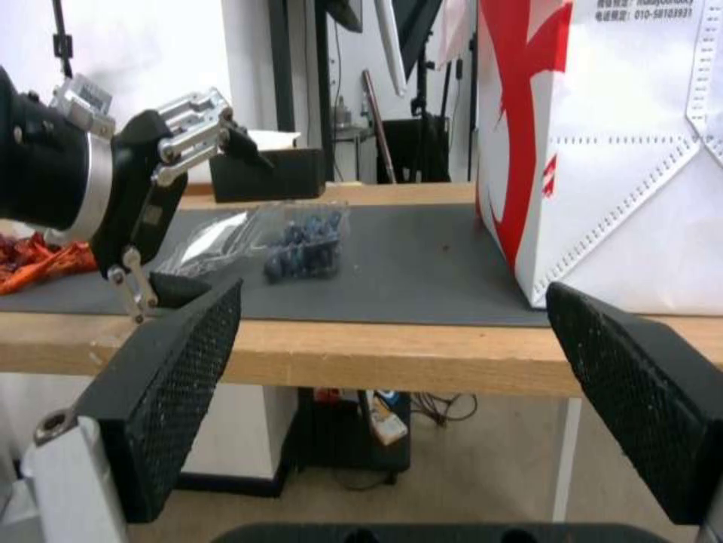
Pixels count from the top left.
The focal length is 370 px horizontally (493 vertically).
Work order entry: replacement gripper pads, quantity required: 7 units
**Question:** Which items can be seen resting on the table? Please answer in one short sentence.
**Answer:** A clear plastic container of dark blue berries, a white bag with red markings, a black box and some crumpled orange-red material are on the table.

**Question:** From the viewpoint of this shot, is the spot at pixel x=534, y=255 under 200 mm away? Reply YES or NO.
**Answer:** NO

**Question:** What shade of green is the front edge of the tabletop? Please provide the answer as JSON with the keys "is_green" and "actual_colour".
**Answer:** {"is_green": false, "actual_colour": "light brown"}

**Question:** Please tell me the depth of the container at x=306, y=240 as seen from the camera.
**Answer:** 357 mm

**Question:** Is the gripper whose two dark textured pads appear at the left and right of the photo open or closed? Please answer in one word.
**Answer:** Open

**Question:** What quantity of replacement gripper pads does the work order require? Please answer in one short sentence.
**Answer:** The work order requires 7 units.

